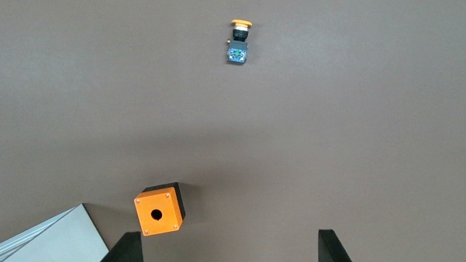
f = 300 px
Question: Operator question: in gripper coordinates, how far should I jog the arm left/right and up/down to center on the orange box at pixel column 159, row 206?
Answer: left 6.3 inches and down 5.5 inches

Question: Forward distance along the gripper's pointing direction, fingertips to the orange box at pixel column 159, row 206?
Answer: 15.6 inches

